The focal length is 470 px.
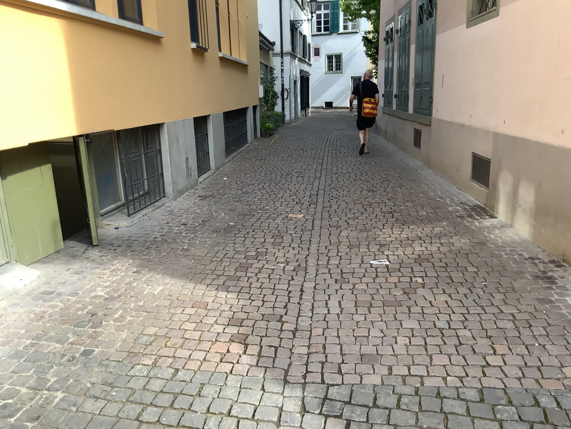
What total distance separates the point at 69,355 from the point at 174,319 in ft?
2.23

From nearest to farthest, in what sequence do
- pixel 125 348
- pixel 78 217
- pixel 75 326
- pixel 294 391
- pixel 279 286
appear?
pixel 294 391, pixel 125 348, pixel 75 326, pixel 279 286, pixel 78 217

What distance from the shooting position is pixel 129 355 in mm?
2689

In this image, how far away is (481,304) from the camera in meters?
3.22

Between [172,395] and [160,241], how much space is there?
251 centimetres

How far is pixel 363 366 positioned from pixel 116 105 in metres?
3.56

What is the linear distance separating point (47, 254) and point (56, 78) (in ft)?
4.99

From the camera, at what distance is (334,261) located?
4.18 m

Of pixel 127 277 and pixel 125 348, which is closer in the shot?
pixel 125 348

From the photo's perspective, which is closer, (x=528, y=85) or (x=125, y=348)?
(x=125, y=348)

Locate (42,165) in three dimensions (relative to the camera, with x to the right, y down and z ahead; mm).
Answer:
(-2086, -431, 4145)

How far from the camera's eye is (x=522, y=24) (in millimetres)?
4570

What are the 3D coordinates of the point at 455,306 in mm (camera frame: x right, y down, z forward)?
(1182, 619, 3211)

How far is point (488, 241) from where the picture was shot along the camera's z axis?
4.45 m

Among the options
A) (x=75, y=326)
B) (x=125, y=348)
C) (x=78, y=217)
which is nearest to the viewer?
(x=125, y=348)

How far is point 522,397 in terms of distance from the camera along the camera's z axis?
7.48ft

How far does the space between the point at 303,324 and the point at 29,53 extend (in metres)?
2.79

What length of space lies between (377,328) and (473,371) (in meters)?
0.65

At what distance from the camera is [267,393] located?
239 cm

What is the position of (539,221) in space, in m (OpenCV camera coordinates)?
(2.27, 0.06, 4.16)

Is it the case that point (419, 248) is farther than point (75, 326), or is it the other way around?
point (419, 248)

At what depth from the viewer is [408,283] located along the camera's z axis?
142 inches

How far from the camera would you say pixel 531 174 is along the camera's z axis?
14.4ft
